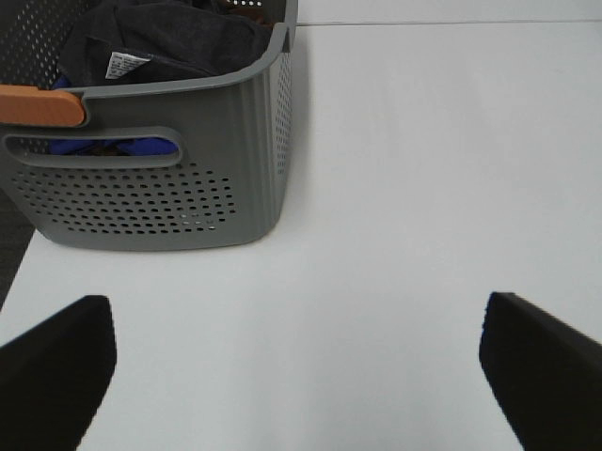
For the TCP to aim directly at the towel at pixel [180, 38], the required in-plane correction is 12cm to the left and 6cm up.
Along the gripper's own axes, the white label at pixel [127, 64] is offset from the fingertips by 15cm to the left, 4cm up and 34cm forward.
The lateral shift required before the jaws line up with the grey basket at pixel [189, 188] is 8cm to the left.
